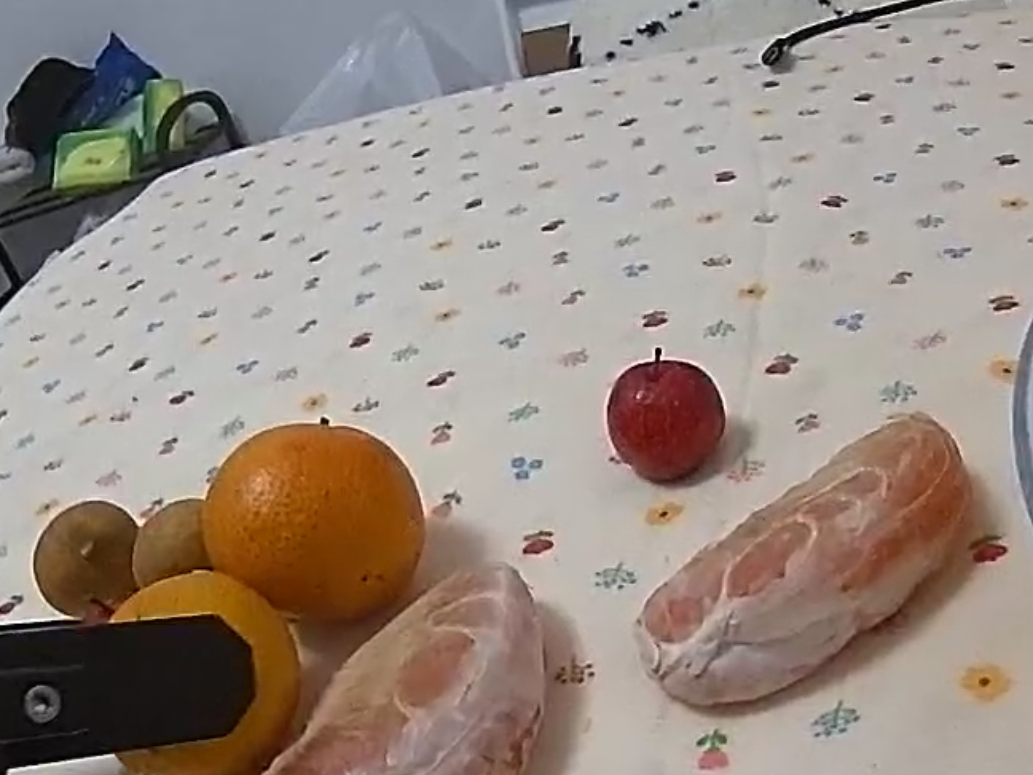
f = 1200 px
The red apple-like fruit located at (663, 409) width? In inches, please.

1.0 inches

